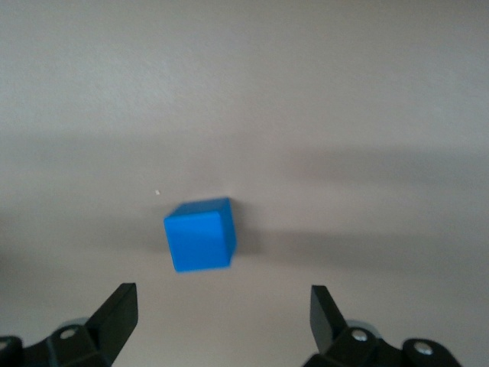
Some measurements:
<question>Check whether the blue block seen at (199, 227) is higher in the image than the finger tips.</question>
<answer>yes</answer>
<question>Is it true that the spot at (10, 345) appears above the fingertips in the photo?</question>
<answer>no</answer>
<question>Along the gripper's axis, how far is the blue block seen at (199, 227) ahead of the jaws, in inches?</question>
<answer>3.1 in</answer>
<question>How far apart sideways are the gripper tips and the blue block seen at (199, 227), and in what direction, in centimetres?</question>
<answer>2.6 cm to the left</answer>
